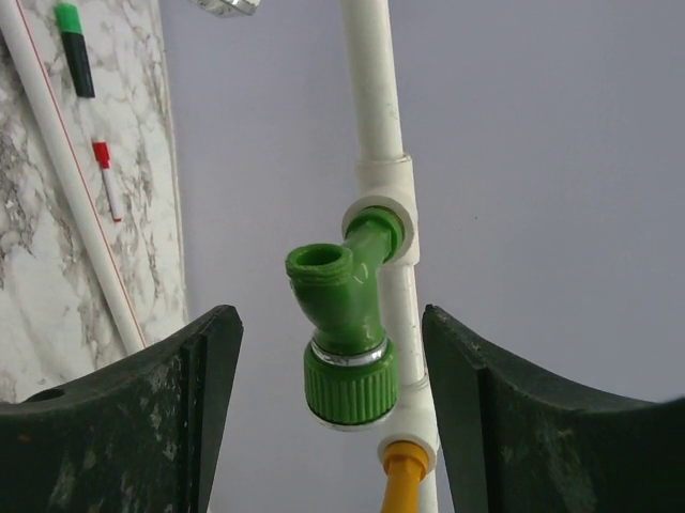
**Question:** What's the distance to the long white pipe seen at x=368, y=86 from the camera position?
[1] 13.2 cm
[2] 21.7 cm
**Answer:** [2] 21.7 cm

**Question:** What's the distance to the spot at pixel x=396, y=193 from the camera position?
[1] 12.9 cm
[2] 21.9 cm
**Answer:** [2] 21.9 cm

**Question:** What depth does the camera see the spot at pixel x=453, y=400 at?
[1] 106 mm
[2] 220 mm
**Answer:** [1] 106 mm

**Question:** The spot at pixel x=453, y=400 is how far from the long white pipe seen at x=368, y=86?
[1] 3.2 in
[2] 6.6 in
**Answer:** [2] 6.6 in

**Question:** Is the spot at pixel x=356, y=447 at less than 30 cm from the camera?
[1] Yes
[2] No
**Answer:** [2] No

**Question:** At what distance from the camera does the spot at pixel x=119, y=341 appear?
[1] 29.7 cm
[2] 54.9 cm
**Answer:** [2] 54.9 cm

